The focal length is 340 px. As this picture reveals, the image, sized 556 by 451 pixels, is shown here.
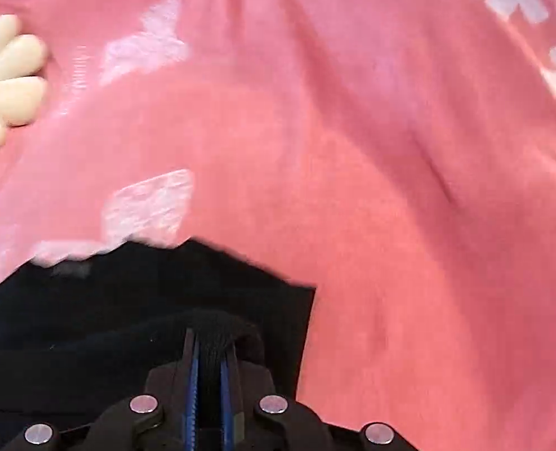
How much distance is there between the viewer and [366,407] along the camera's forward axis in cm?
20.6

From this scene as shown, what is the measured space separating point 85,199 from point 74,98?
1.380 ft

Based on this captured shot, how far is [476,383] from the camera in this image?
0.210 meters

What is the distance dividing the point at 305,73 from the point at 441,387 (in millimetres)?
392

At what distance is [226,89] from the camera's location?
1.486ft

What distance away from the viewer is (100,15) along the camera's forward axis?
0.682 metres

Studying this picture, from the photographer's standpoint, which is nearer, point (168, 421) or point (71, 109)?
point (168, 421)

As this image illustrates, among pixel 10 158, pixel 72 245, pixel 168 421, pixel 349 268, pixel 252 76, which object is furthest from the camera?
pixel 10 158

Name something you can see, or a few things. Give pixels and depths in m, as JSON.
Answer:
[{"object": "pink blanket", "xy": [405, 165], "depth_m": 0.343}]

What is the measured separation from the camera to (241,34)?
0.549 m

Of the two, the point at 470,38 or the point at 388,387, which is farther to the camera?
the point at 470,38

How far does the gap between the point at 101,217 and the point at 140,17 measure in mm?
616

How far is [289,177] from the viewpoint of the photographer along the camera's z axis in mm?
333

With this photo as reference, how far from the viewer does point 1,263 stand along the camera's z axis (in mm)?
339

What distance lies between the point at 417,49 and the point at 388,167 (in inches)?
6.07

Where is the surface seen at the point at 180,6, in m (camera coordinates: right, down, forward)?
(-0.194, -0.507, 0.647)

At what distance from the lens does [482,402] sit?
20.0 centimetres

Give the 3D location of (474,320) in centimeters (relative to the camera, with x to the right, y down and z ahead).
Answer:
(16.5, 7.2, 24.1)
